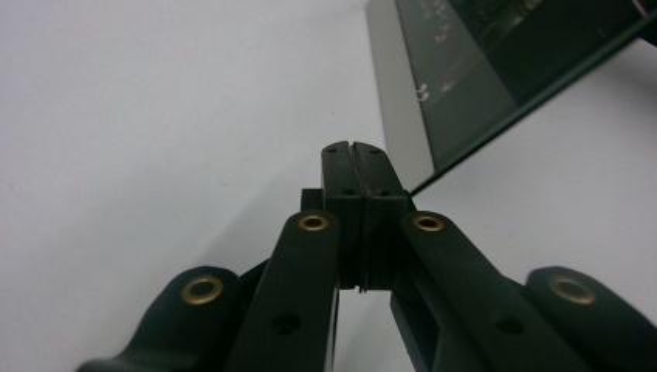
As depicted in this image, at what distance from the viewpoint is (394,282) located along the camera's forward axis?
8.3cm

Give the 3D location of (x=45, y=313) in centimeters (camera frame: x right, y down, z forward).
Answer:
(-9.6, 4.3, 11.3)

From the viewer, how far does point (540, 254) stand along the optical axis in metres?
0.172

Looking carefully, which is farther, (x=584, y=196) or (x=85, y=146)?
(x=584, y=196)

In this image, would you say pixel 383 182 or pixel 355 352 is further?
pixel 355 352

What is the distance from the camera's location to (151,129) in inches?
6.23

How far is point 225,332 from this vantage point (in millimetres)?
53

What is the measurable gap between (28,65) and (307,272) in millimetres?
187

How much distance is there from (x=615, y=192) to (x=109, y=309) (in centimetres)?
27.7

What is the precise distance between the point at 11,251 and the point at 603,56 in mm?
204

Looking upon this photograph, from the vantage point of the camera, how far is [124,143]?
0.497 ft

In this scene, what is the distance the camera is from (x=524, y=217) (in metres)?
0.182

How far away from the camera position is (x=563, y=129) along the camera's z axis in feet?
0.758

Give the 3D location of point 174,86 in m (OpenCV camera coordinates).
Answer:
(-0.081, -0.052, 0.175)

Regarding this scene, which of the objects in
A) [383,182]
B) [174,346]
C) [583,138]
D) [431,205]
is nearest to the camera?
[174,346]

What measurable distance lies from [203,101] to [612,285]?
9.13 inches

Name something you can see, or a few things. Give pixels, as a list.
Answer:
- screen (465, 70)

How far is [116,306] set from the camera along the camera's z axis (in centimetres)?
11.9
